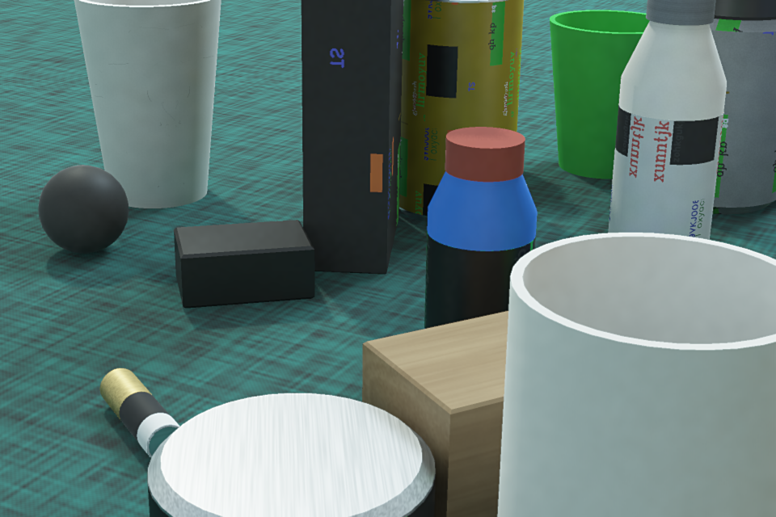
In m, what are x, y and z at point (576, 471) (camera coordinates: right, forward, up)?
(0.046, 0.310, -0.052)

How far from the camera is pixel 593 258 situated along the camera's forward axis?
14.13 inches

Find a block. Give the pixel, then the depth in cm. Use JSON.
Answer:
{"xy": [243, 263], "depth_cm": 56.3}

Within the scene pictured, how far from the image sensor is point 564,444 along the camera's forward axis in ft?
1.019

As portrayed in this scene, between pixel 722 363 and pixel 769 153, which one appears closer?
pixel 722 363

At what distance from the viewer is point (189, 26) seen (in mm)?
655

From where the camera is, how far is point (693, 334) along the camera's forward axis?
0.365 m

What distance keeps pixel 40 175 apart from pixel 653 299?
0.472 metres

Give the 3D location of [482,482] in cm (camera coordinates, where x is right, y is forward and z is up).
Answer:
(2.9, 39.5, -6.9)

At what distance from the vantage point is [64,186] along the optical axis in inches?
23.80

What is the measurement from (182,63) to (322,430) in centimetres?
32.1

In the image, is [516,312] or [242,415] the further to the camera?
[242,415]

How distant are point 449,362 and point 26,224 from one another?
33.1 centimetres

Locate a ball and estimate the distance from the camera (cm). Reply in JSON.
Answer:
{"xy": [83, 209], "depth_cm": 60.2}

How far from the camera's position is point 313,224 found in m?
0.600

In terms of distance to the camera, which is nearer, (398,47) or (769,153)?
(398,47)

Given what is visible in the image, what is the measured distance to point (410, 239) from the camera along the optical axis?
2.140ft

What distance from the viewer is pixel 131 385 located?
46.4cm

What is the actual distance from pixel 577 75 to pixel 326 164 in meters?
0.206
